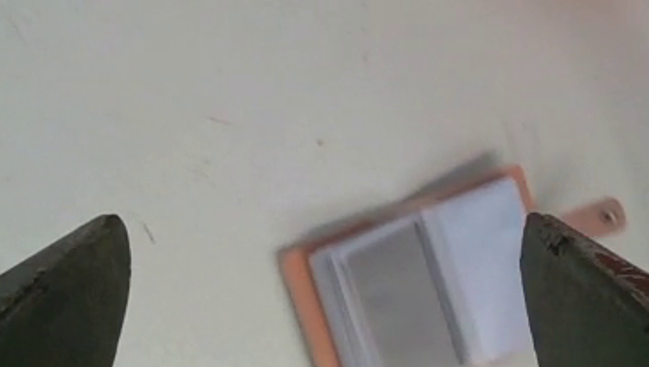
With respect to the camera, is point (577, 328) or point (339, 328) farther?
point (339, 328)

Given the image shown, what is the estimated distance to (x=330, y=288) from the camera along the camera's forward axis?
399 mm

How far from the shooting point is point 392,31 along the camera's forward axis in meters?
0.443

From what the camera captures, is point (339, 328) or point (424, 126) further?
point (424, 126)

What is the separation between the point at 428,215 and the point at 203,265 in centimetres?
13.0

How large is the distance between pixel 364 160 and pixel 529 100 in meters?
0.130

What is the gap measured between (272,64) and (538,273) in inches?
11.38

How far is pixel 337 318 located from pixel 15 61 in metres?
0.202

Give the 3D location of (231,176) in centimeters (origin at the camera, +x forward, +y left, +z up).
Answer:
(39.2, 4.8, 0.4)

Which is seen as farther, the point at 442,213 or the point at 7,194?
the point at 442,213

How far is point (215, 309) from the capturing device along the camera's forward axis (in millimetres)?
384

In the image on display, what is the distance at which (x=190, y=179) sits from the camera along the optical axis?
382 millimetres

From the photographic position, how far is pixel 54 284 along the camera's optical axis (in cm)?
10.9

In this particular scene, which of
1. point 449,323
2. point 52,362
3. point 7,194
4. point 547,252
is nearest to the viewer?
point 52,362

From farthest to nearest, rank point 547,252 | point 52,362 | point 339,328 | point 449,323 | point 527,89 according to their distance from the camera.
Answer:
point 527,89 → point 449,323 → point 339,328 → point 547,252 → point 52,362

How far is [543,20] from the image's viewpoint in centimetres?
49.6

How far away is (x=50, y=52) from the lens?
35.7 centimetres

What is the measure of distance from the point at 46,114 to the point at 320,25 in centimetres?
15.4

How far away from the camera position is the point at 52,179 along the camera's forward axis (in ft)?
1.158

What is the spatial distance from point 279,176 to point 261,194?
0.014 meters

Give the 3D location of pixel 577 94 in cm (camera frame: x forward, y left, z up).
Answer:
(50.5, -16.9, 6.0)

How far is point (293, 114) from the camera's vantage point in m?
0.410

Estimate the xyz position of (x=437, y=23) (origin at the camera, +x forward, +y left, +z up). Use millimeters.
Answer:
(457, -68, 97)
